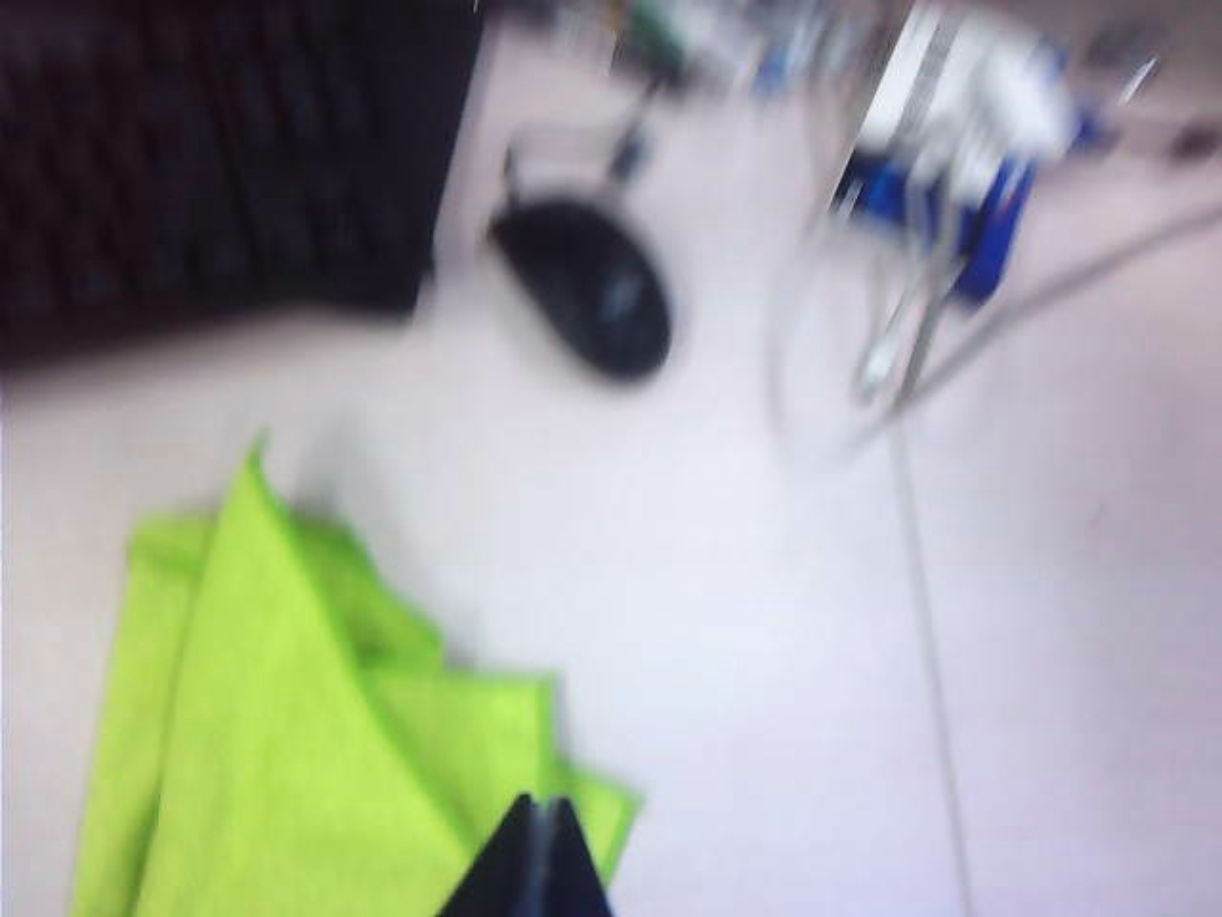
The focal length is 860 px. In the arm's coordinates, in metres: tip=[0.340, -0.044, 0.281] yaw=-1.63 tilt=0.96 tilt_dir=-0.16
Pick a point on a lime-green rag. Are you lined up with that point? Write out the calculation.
Lime-green rag: at (294, 759)
Where the gripper would land if it went straight down: (500, 852)
Error right in the picture ≈ -0.072 m
Error up in the picture ≈ 0.027 m
Picture right, in the arm's axes = (cos(yaw), sin(yaw)) = (cos(-1.63), sin(-1.63)) = (-0.059, -0.998)
Picture up, in the arm's axes = (-sin(yaw), cos(yaw)) = (0.998, -0.059)
Move = error right × picture right + error up × picture up = -0.072 × (-0.059, -0.998) + 0.027 × (0.998, -0.059) = (0.031, 0.070) m
New position = tip + move = (0.340, -0.044) + (0.031, 0.070) = (0.371, 0.026) m
Length of the move = √(0.031² + 0.070²) = 0.077 m
Lined up (within 0.02 m)? 0.077 ≥ 0.02, so no
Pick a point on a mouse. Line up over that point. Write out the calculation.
Mouse: at (596, 287)
Where the gripper would land if it went straight down: (500, 852)
Error right in the picture ≈ 0.022 m
Error up in the picture ≈ 0.231 m
Picture right, in the arm's axes = (cos(yaw), sin(yaw)) = (cos(-1.63), sin(-1.63)) = (-0.059, -0.998)
Picture up, in the arm's axes = (-sin(yaw), cos(yaw)) = (0.998, -0.059)
Move = error right × picture right + error up × picture up = 0.022 × (-0.059, -0.998) + 0.231 × (0.998, -0.059) = (0.229, -0.036) m
New position = tip + move = (0.340, -0.044) + (0.229, -0.036) = (0.569, -0.080) m
Length of the move = √(0.229² + (-0.036)²) = 0.232 m
Already lined up (within 0.02 m)? 0.232 ≥ 0.02, so no
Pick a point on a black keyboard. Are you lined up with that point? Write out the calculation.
Black keyboard: at (210, 157)
Where the gripper would land if it went straight down: (500, 852)
Error right in the picture ≈ -0.142 m
Error up in the picture ≈ 0.259 m
Picture right, in the arm's axes = (cos(yaw), sin(yaw)) = (cos(-1.63), sin(-1.63)) = (-0.059, -0.998)
Picture up, in the arm's axes = (-sin(yaw), cos(yaw)) = (0.998, -0.059)
Move = error right × picture right + error up × picture up = -0.142 × (-0.059, -0.998) + 0.259 × (0.998, -0.059) = (0.267, 0.126) m
New position = tip + move = (0.340, -0.044) + (0.267, 0.126) = (0.607, 0.082) m
Length of the move = √(0.267² + 0.126²) = 0.295 m
Lined up (within 0.02 m)? 0.295 ≥ 0.02, so no
